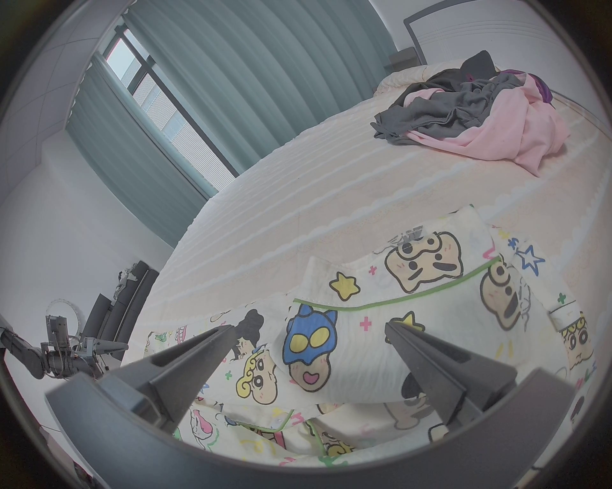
Camera-to-surface at <438, 280> range, in millimetres? A rough figure will do. Say it as you would aloud.

Eighty-nine millimetres.

Straight-line distance, the surface at <312, 188> to the surface at <300, 175>, in millimetres? A rough figure will do. Say it as you would aloud.

One hundred eight millimetres.

Report the point-to-point distance between the surface at <175, 166> and the surface at <221, 221>. Answer in millimetres. A rough figure will do. Say it as you would aloud.

One thousand four hundred sixty-three millimetres.

Give me the range from the camera to the surface at <396, 136>. Answer in millimetres. A rough figure will do. Say it as you would aloud.

Two hundred forty-seven millimetres.

What's the camera's distance to the surface at <312, 188>, in millimetres? A rough figure will do. Say it as you would aloud.

Three hundred nine millimetres.

Of the two, the surface at <175, 166> and the surface at <430, 236>, which is closest to the camera?

The surface at <430, 236>.

Measure the surface at <396, 136> to the surface at <438, 280>, straight line. Answer in millimetres. A rough figure will do. Say it as you would aloud.

Two hundred eighty-five millimetres.

